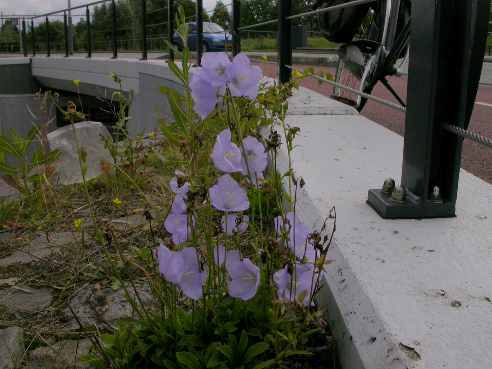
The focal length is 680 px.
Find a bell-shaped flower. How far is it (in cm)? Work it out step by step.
Location: (192, 274)
Edges: (189, 247), (194, 299)
Apparent size = √((194 - 189)² + (299 - 247)²) = 52 px
Physical size ≈ 5.5 cm
Distance = focal length × physical size / apparent size = 680 × 5.5 / 52 = 71.9 cm
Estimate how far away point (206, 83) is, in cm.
72.9
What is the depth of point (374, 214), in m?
0.926
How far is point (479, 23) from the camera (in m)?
0.875
